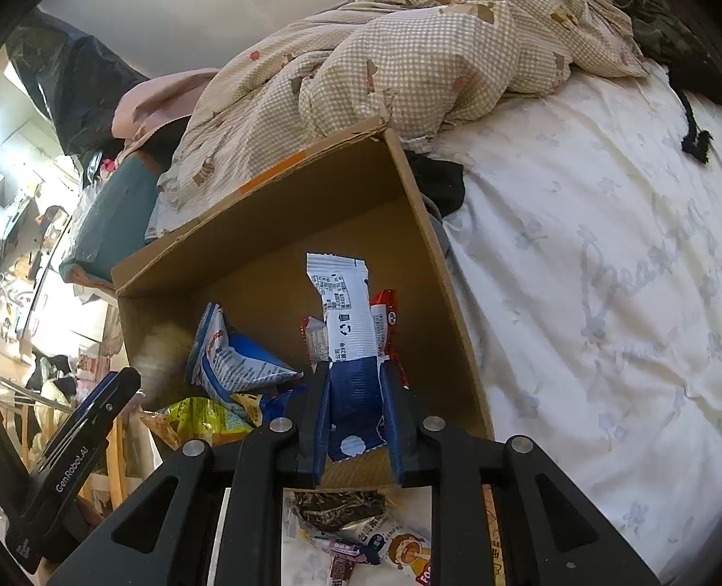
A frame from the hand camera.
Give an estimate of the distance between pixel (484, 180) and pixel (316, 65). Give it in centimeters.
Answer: About 33.3 cm
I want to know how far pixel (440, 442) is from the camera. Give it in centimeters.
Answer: About 6.7 cm
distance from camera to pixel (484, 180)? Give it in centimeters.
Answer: About 26.1 cm
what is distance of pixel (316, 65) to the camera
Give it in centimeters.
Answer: About 35.7 cm
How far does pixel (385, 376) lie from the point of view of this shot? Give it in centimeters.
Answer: About 10.4 cm
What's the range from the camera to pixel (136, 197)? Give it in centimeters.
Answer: About 55.7 cm
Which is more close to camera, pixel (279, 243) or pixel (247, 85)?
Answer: Pixel (279, 243)
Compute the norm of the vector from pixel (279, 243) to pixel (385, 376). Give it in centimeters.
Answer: About 18.3 cm
